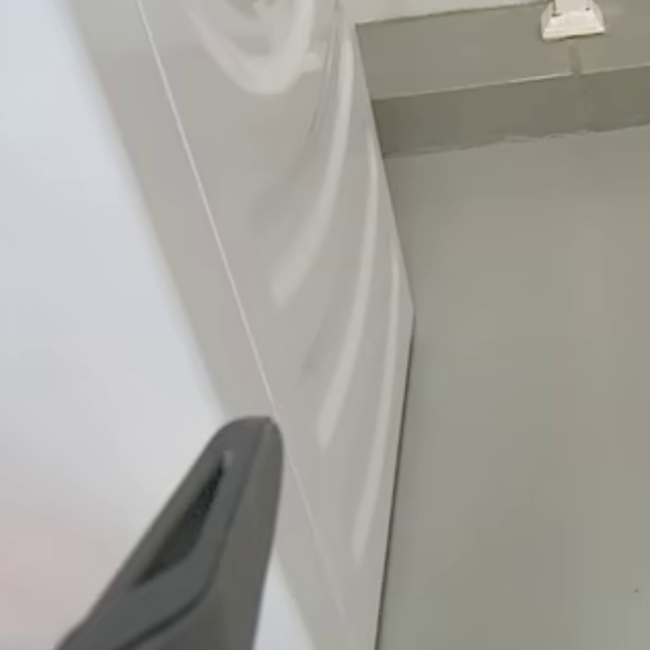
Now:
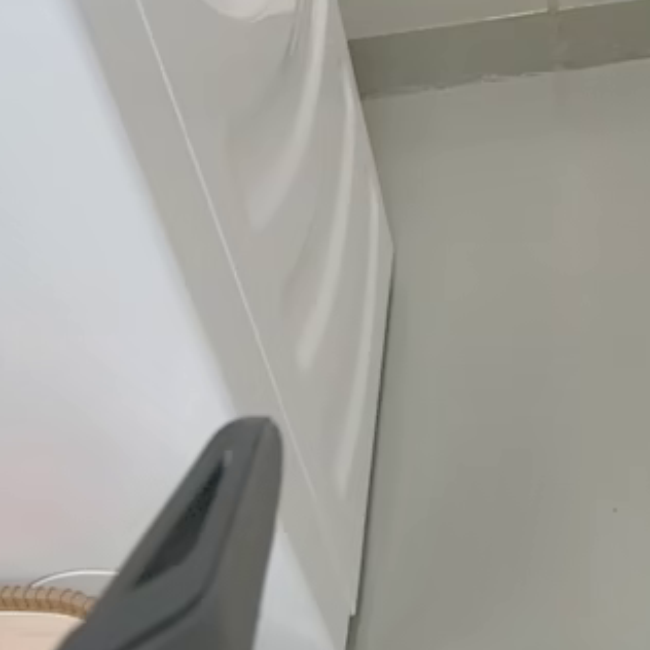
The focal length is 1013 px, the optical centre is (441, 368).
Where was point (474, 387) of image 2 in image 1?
[493, 457]
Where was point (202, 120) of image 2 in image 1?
[228, 202]
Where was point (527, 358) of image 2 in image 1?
[547, 428]
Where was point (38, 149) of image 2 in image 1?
[61, 237]
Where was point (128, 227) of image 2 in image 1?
[150, 315]
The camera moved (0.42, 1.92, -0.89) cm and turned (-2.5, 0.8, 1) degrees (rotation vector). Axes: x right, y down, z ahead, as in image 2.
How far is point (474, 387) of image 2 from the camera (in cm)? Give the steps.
Same point in image 1: (493, 457)
Lens distortion: small
With the camera's turn undone = (493, 457) rotated by (2.5, -0.8, -1) degrees = (480, 412)
Shift in y = 412 − 387 = 25 px
Pixels from centre = 412 − 368 = 44 px
Depth = (focal length × move down − pixels from centre × move ahead) / shift = (1013 × 1.92 − 44 × (-0.89)) / 25 = (1944.96 − (-39.16)) / 25 = 1984.12 / 25 = 79.4 cm
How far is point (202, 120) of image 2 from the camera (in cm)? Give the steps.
Same point in image 1: (228, 202)
Lens distortion: small
With the camera's turn undone = (228, 202) rotated by (2.5, -0.8, -1) degrees = (208, 160)
Shift in y = 160 − 120 = 40 px
Pixels from centre = 160 − 368 = -208 px
Depth = (focal length × move down − pixels from centre × move ahead) / shift = (1013 × 1.92 − (-208) × (-0.89)) / 40 = (1944.96 − 185.12) / 40 = 1759.84 / 40 = 44.0 cm
